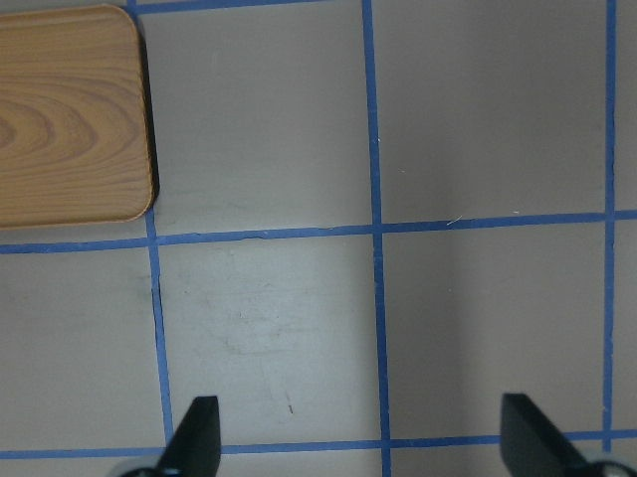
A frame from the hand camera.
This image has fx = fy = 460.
Q: Depth of the spot at (236, 95) from the viewer in inches? Number only.
A: 18.7
Q: Work out how far the spot at (419, 267) is from the camera's viewpoint. [inches] Number only.
A: 19.2
Q: How far does the camera sit from the spot at (419, 191) in inches? Number only.
A: 18.9
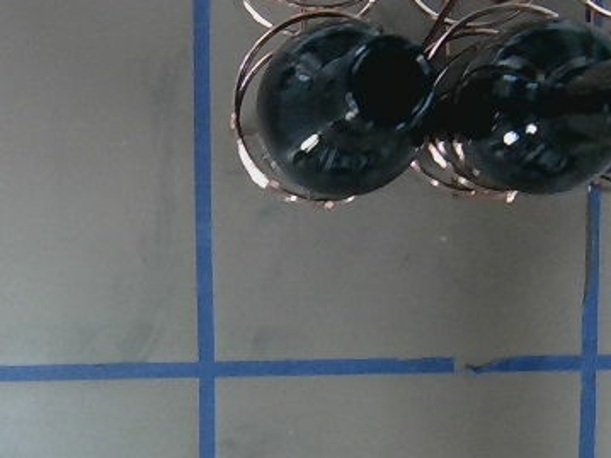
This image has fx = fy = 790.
Q: Depth of the spot at (497, 303) from the viewer in inches? Number only.
A: 19.2
Q: Work out how far the spot at (555, 206) is from the camera's viewpoint. [inches] Number only.
A: 19.2
Q: How far does the camera sit from the spot at (608, 191) in inches? Number only.
A: 19.2
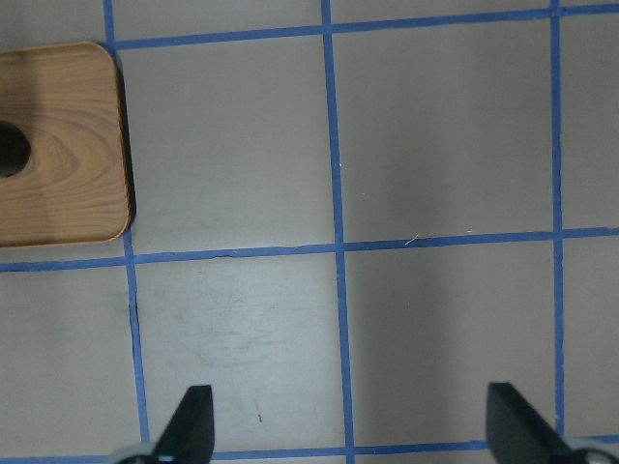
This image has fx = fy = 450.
Q: Depth of the spot at (496, 309) from the viewer in inches? Number only.
A: 19.7
Q: Work out how far the spot at (235, 75) is from the camera's viewpoint. [inches] Number only.
A: 19.4
Q: How far does the camera sit from the spot at (122, 46) in inches? Number only.
A: 19.5
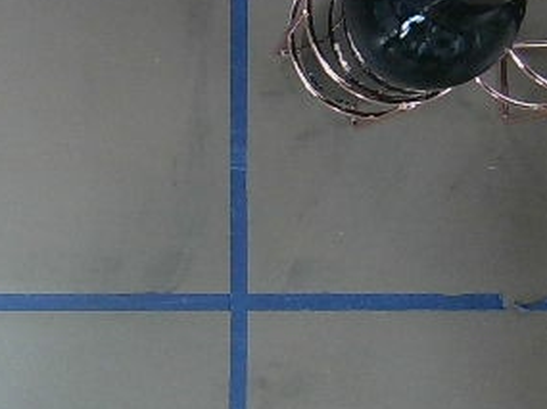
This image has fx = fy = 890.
Q: Depth of the spot at (511, 354) from the viewer in inches? Number only.
A: 20.6
Q: Work out how far the spot at (62, 144) is from the camera's viewpoint. [inches] Number only.
A: 19.6
Q: How far does the camera sit from the spot at (158, 256) in inches? Number only.
A: 19.8
